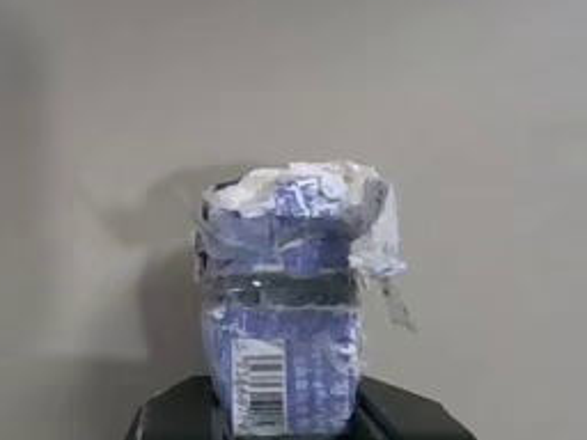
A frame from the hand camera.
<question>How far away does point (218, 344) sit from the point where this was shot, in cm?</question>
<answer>8.9 cm</answer>
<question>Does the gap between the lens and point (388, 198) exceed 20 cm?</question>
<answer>no</answer>
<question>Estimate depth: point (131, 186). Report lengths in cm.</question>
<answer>10.9 cm</answer>
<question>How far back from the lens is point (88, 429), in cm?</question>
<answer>10.0 cm</answer>
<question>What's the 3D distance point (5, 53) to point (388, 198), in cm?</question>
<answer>5.2 cm</answer>
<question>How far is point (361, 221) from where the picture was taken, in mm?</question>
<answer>93 mm</answer>
